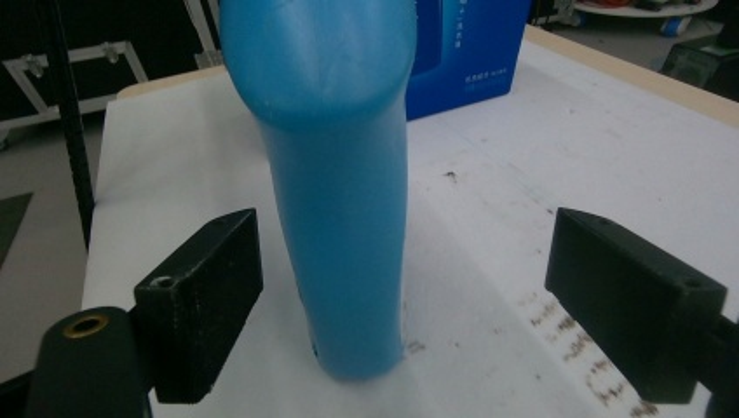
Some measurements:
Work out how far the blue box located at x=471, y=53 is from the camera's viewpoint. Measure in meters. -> 0.331
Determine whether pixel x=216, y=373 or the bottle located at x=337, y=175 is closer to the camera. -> pixel x=216, y=373
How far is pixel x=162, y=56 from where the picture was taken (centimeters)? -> 140.1
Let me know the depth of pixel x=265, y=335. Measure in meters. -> 0.201
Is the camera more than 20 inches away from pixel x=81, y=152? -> No
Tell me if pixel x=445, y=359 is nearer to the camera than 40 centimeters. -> Yes
